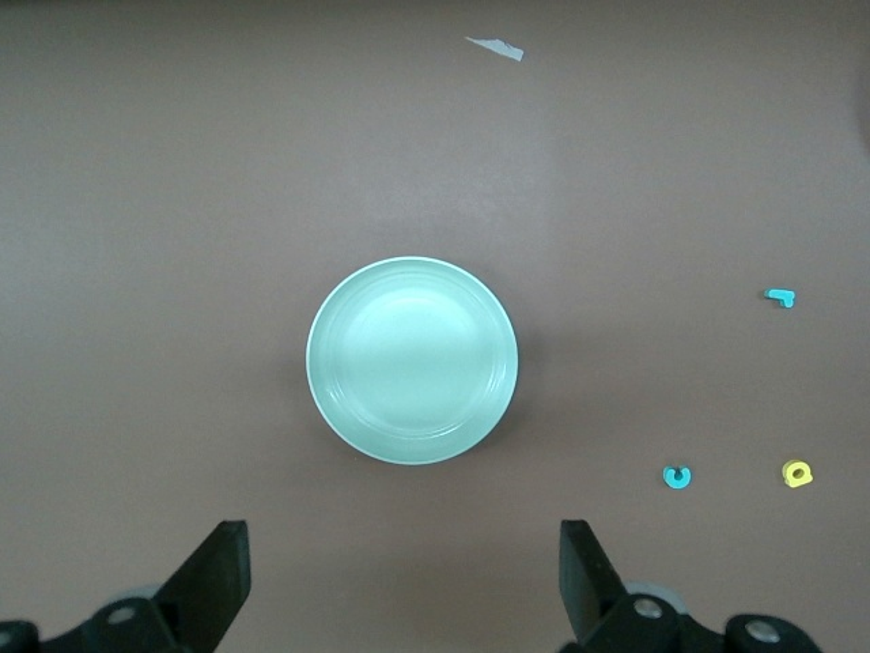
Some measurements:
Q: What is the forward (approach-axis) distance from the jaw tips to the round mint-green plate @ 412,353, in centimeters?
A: It's 35.3 centimeters.
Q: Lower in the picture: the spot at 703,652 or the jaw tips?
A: The spot at 703,652 is lower in the picture.
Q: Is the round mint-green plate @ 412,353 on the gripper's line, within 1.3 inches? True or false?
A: True
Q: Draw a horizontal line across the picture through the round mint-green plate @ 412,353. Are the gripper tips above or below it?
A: The gripper tips appear below the round mint-green plate @ 412,353 in the picture.
